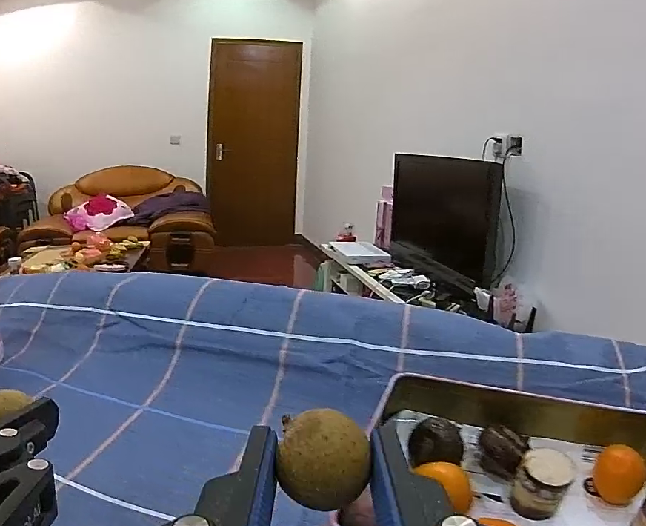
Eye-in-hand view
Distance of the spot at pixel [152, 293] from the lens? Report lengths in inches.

15.5 in

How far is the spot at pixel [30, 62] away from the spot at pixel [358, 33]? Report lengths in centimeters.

308.0 cm

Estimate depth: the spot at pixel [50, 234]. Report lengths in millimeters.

2912 mm

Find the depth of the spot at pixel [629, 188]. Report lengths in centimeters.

105.8 cm

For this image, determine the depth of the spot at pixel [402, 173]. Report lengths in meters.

2.080 m

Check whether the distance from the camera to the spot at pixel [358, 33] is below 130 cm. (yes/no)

no

